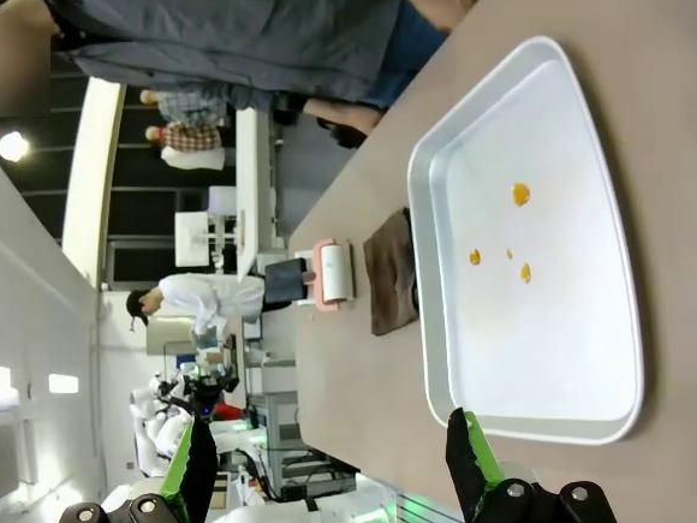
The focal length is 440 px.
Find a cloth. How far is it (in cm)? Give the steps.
Location: (388, 249)
Opposite edges: (385, 223), (396, 328)
Size in pixels = sqrt((396 - 385)^2 + (328 - 223)^2) = 106 px
Actual size ≈ 16.4 cm
Depth = focal length * actual size / size in pixels = 440 * 16.4 / 106 = 68.1 cm
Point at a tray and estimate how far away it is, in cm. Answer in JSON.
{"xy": [537, 356], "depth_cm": 37.5}
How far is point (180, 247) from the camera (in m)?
5.192
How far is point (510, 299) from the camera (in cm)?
41.5
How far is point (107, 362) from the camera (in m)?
5.891
